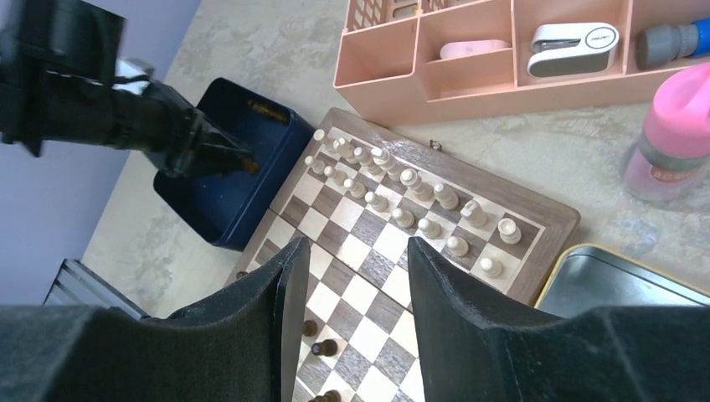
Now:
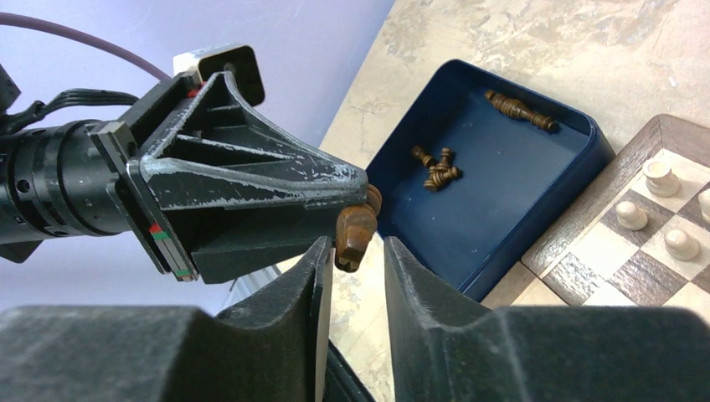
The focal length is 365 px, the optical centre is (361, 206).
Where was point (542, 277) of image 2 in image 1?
[280, 214]
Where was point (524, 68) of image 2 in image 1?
[274, 83]
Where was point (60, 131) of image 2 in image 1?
moved
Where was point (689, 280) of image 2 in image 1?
[343, 195]
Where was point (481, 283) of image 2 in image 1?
[243, 225]
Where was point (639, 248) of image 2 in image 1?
[323, 184]
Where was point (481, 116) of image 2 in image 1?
[249, 118]
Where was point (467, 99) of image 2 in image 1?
[239, 107]
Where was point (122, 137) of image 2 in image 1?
moved
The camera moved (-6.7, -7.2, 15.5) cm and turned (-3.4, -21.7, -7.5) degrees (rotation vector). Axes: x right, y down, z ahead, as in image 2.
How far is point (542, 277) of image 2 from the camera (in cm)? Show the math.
In image 1: (280, 214)
Lens distortion: small
Corrected for the turn = (280, 214) rotated by (3.4, 21.7, 7.5) degrees = (421, 191)
Shift in x = 421 - 542 = -121 px
Pixels from centre = 421 - 361 = 60 px
Depth = (focal length × move right - pixels from centre × move ahead) / shift = (365 × (-6.7) - 60 × 15.5) / (-121) = (-2445.5 - 930) / (-121) = -3375.5 / (-121) = 27.9 cm
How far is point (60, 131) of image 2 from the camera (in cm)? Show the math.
In image 1: it moved, so can't triangulate
Estimated depth ≈ 16.6 cm
